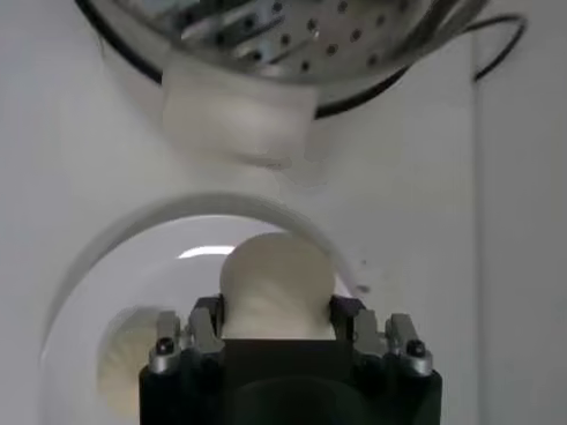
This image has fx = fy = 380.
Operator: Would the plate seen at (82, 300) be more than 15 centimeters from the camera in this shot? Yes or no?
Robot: yes
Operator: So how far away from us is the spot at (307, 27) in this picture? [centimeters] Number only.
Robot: 27.3
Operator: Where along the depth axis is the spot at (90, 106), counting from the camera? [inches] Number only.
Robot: 14.3
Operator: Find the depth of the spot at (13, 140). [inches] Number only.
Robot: 13.5
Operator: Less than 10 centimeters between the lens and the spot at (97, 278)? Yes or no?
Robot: no
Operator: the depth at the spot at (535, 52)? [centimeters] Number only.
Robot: 47.5
